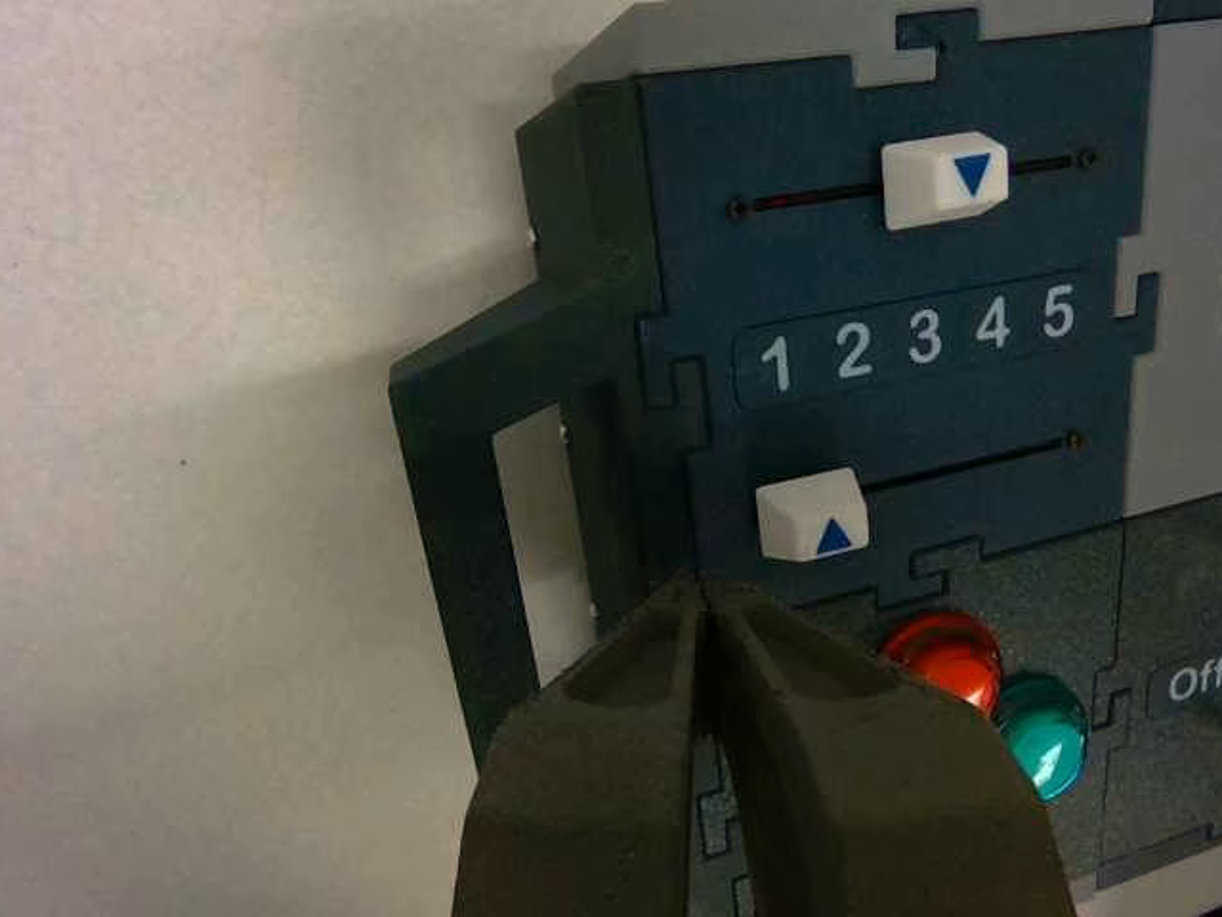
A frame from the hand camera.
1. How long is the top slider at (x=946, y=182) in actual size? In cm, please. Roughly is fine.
2 cm.
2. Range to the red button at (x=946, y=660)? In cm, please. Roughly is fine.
17 cm.
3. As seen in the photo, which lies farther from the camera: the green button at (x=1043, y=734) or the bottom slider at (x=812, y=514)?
The green button.
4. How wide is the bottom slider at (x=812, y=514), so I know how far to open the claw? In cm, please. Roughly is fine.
2 cm.
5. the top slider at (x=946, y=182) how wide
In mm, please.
14 mm.
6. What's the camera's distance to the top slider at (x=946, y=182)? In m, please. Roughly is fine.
0.13 m.
